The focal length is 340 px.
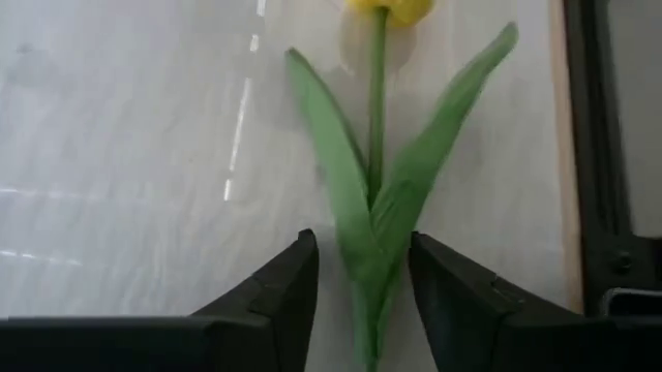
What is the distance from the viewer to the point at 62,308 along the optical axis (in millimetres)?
96

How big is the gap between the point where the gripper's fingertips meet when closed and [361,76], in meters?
0.056

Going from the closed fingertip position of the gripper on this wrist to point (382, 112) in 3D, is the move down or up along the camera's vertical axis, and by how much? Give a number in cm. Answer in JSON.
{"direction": "up", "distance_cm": 4.4}

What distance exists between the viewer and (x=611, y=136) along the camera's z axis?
0.117 m

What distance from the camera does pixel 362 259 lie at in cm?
9.4

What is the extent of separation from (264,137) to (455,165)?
62 millimetres

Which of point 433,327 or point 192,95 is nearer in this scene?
point 433,327

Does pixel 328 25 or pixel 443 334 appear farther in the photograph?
pixel 328 25

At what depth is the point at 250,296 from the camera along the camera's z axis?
0.065 meters

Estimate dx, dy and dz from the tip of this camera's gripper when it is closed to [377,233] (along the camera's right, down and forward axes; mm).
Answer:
(2, -7, -16)

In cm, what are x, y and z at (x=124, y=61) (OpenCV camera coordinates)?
(-7.1, -4.3, 11.2)

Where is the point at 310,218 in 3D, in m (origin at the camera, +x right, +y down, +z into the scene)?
(-0.007, 0.009, 0.102)

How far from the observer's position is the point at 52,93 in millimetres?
108

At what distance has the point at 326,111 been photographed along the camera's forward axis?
99 millimetres

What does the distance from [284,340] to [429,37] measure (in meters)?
0.106

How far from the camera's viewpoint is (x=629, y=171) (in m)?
0.115

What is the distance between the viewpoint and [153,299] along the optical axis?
0.098 meters

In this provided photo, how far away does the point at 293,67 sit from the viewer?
4.14 inches

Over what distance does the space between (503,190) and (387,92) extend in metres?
0.049

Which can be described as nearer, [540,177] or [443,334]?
[443,334]

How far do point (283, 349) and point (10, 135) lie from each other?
0.112 m

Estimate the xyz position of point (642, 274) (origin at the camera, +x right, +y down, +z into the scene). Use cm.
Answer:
(9.8, 2.7, 10.6)

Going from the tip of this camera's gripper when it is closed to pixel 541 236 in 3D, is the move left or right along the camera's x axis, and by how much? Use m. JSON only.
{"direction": "right", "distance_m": 0.056}

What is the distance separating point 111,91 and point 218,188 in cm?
4.9

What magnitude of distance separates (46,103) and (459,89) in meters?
0.135
